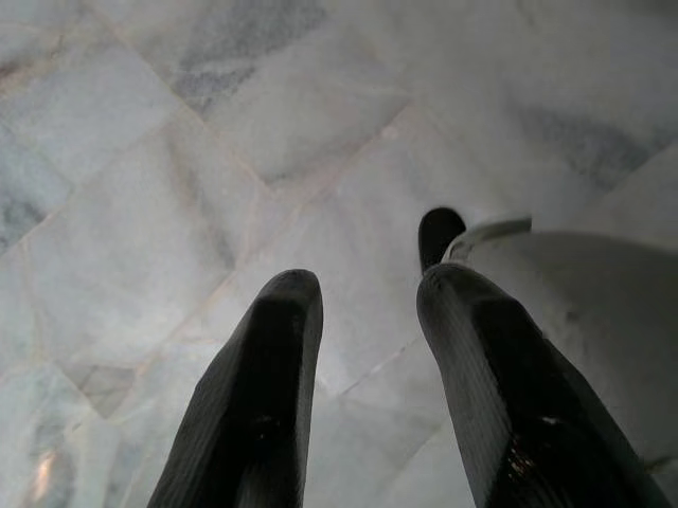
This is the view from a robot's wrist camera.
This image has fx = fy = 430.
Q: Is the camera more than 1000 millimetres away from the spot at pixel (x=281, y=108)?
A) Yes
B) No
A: B
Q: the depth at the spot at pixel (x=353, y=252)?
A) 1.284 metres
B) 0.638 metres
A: B
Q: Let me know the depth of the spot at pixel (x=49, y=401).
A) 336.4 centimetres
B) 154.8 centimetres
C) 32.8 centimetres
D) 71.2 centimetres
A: D
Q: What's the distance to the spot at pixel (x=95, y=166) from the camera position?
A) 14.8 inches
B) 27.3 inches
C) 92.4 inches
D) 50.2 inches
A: B
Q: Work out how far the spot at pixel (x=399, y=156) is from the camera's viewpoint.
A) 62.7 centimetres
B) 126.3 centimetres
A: A
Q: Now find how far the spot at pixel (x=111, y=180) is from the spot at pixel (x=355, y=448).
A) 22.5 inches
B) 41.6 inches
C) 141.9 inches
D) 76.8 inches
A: A
